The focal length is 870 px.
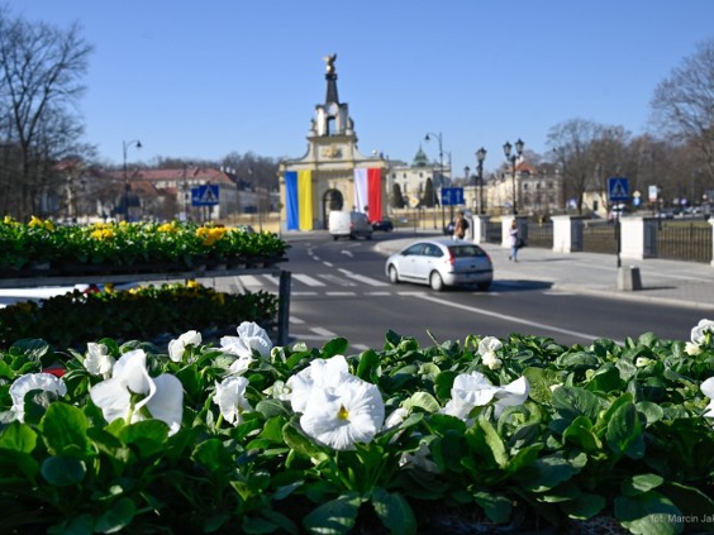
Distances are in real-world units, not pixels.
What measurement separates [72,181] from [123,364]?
192 ft

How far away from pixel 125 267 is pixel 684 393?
7.09 metres

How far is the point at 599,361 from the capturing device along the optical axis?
3.64 m

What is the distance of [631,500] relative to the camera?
2137 mm

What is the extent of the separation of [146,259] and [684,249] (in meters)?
29.9

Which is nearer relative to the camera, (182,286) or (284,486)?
(284,486)

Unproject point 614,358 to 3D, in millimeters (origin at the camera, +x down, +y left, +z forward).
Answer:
(392, -1107, 3760)

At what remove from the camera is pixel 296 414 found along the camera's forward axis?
8.14 ft

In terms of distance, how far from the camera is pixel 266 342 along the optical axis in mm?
3636

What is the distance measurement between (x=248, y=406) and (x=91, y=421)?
639 mm

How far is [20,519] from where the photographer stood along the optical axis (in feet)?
6.07

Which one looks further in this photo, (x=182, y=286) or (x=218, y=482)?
(x=182, y=286)

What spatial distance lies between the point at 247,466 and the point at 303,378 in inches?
12.5

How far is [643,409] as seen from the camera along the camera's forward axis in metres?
2.51

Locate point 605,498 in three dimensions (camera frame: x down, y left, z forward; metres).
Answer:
(0.57, -0.62, 2.17)

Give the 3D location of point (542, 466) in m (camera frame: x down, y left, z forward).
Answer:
(0.49, -0.46, 2.15)

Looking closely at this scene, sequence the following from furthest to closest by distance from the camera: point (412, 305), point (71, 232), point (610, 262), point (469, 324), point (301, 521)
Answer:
point (610, 262) > point (412, 305) > point (469, 324) > point (71, 232) > point (301, 521)

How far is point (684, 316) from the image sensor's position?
55.8 feet

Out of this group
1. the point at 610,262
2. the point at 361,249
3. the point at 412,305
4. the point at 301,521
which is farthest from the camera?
the point at 361,249

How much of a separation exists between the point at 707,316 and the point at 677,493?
15941 mm

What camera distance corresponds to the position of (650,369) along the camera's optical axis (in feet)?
10.8

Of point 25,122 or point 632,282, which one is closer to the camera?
point 632,282

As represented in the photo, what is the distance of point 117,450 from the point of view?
1941 millimetres
